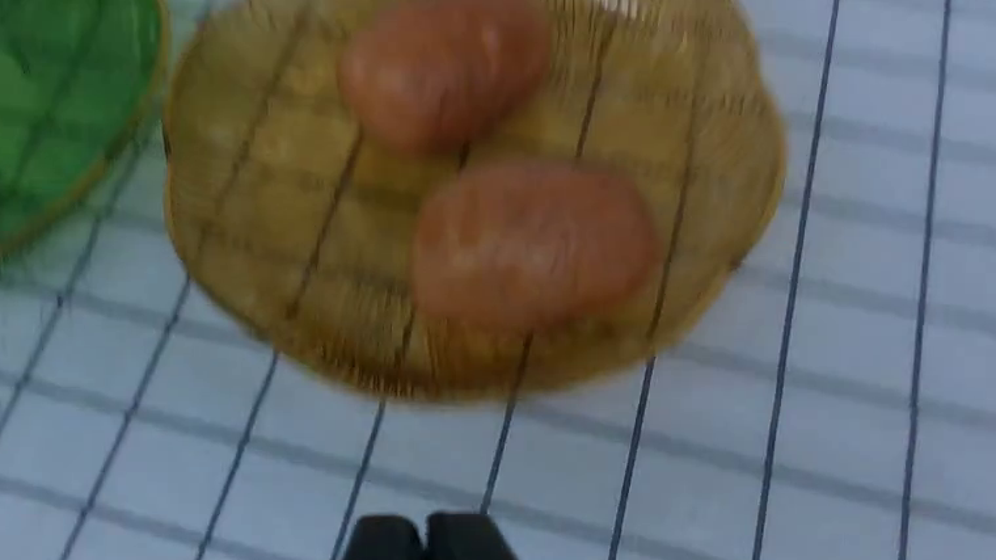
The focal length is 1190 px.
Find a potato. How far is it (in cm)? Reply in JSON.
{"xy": [446, 60], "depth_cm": 48.2}
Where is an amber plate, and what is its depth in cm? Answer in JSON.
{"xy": [288, 198], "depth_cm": 52.3}
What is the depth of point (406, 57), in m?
0.484
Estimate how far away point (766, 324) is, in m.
0.474
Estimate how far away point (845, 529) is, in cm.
42.8
